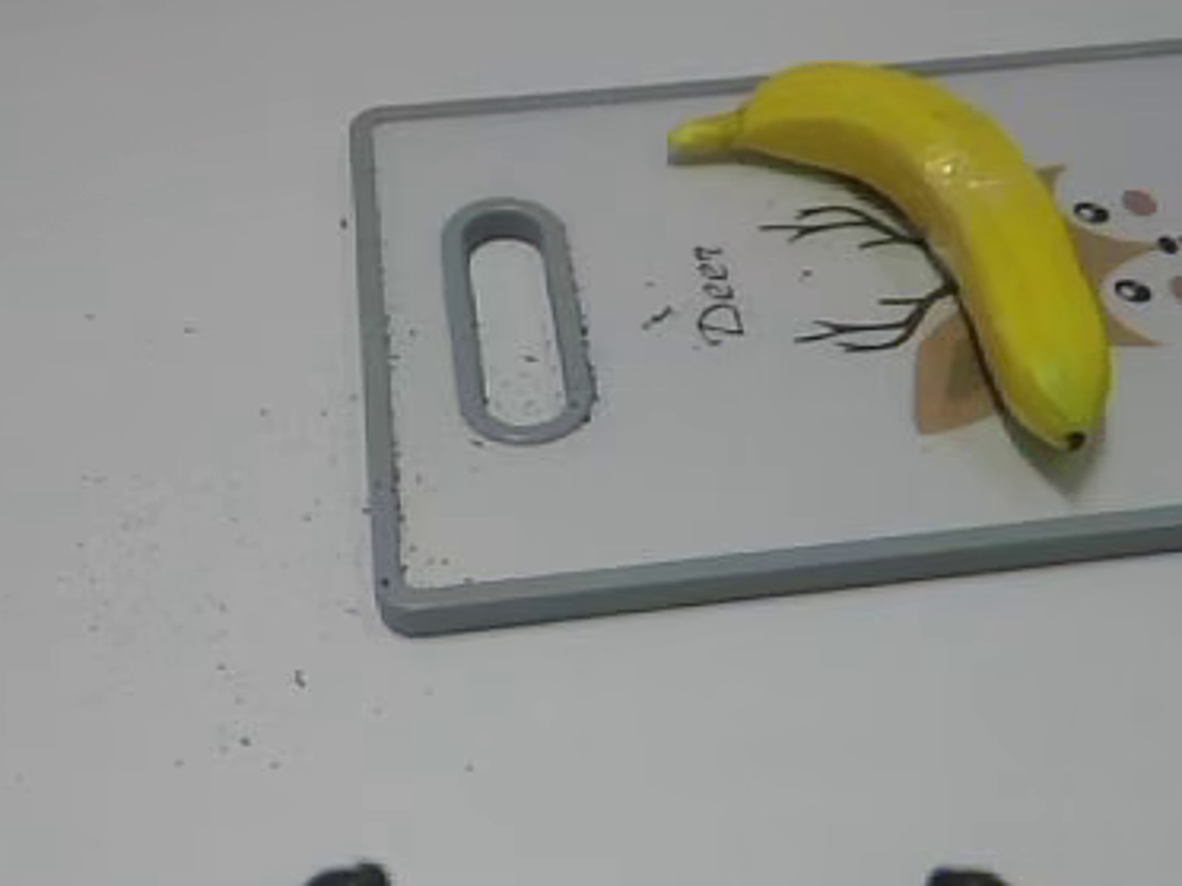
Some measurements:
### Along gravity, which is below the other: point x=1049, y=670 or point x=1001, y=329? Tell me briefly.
It's point x=1049, y=670.

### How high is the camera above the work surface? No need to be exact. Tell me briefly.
The camera is at 0.33 m.

